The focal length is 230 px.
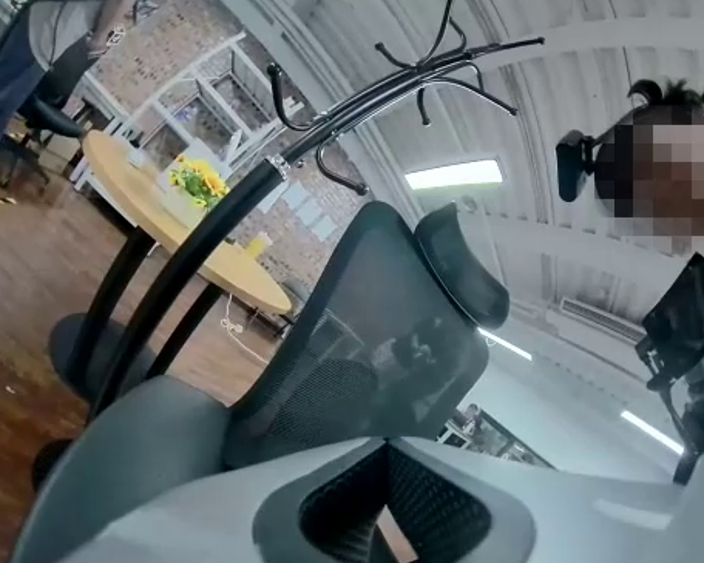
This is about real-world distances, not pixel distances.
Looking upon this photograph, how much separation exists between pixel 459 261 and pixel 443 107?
1.80 metres

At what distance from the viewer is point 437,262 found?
445mm

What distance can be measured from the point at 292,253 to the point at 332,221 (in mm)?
620

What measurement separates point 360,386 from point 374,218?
0.28m

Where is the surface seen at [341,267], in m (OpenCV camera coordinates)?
(-0.015, -0.021, 0.356)

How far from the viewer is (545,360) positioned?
2920 millimetres

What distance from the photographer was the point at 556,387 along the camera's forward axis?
261.4 centimetres

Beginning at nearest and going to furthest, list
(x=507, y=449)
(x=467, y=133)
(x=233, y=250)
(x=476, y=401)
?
(x=233, y=250) → (x=467, y=133) → (x=507, y=449) → (x=476, y=401)

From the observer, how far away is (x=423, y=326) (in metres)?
0.43

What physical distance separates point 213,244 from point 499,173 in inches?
68.04

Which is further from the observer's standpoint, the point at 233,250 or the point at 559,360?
the point at 559,360

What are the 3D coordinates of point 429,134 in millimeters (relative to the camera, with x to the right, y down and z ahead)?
(721, -1464, 2076)

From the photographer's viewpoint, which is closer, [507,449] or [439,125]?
[439,125]

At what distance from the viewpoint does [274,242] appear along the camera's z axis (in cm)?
264.4

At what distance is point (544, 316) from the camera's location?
7.496 feet

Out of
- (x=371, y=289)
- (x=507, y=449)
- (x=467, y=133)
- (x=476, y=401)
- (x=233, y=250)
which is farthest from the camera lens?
(x=476, y=401)

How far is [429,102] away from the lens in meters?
1.78

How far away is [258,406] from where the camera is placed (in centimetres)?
28.3

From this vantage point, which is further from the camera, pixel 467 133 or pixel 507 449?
pixel 507 449

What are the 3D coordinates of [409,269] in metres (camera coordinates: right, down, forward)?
(0.105, -0.024, 0.420)

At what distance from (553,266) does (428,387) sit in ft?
8.35

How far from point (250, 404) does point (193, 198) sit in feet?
1.55

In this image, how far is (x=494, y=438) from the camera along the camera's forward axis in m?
2.78
